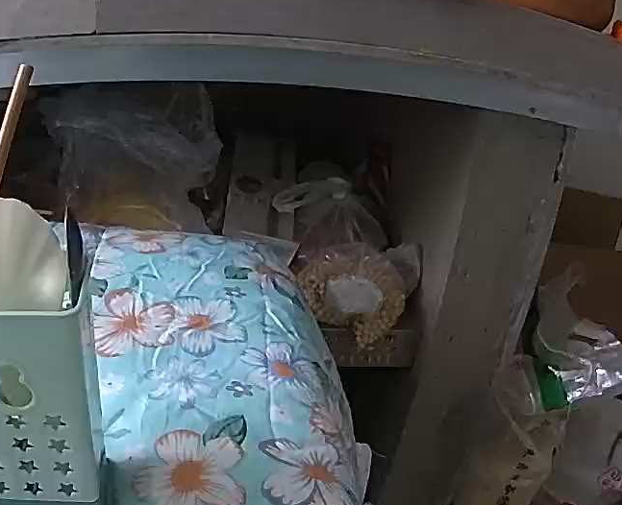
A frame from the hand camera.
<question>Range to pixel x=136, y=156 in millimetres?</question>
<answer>approximately 641 mm</answer>
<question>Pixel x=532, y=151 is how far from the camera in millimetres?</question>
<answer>approximately 631 mm</answer>
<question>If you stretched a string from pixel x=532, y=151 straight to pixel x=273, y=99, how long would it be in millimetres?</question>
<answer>approximately 500 mm</answer>
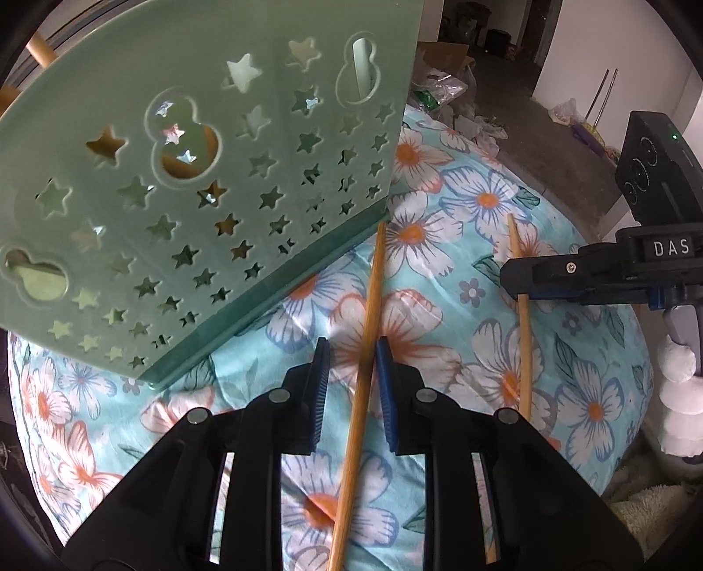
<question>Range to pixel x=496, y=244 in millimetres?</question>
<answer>approximately 160 mm</answer>
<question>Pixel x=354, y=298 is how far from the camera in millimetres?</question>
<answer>approximately 139 mm</answer>
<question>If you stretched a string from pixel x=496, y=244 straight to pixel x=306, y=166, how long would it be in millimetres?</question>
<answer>approximately 133 mm</answer>
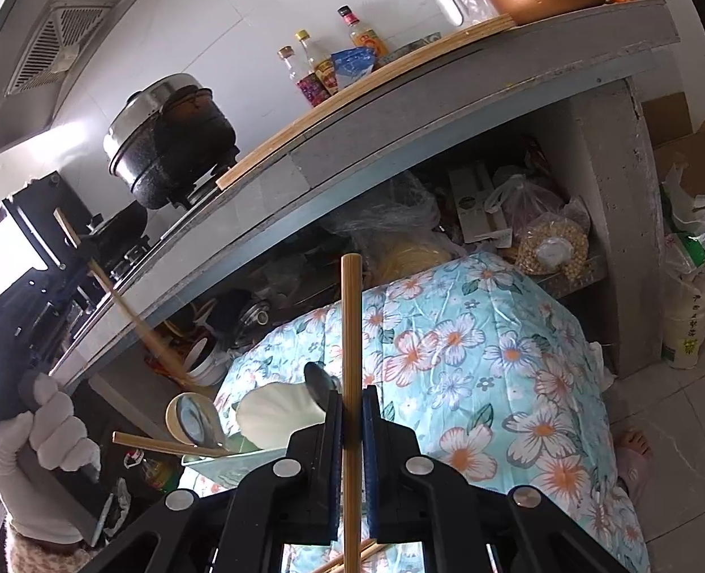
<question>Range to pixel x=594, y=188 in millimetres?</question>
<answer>approximately 442 mm</answer>
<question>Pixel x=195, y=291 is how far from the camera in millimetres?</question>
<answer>approximately 597 mm</answer>
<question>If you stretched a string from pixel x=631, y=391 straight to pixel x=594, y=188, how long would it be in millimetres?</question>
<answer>approximately 505 mm</answer>
